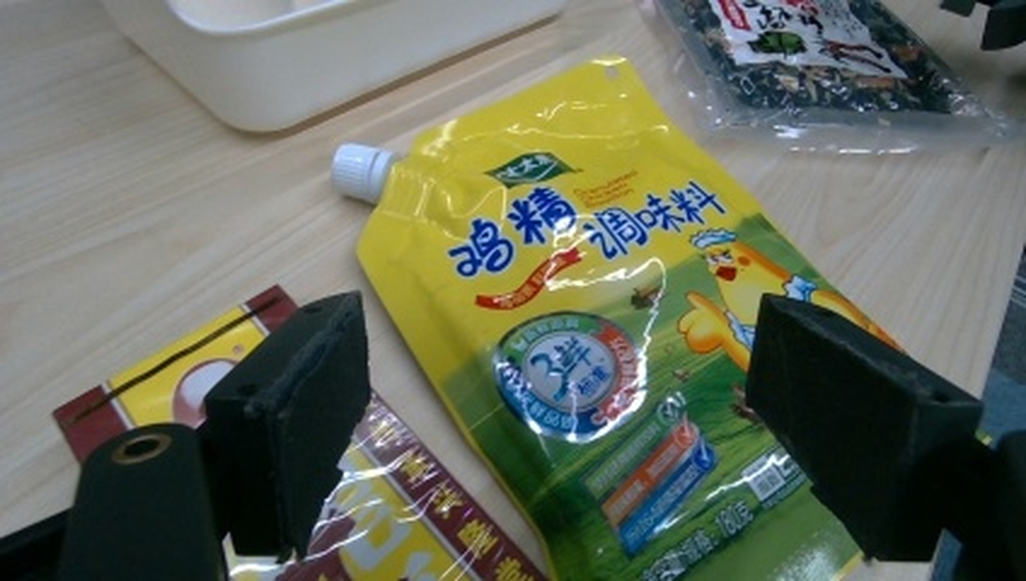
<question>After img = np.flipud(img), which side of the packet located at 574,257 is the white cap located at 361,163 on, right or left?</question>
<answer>left</answer>
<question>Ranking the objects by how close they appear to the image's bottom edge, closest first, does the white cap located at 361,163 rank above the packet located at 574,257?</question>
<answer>no</answer>
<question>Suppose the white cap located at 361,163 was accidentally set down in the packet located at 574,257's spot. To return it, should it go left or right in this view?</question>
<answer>left</answer>
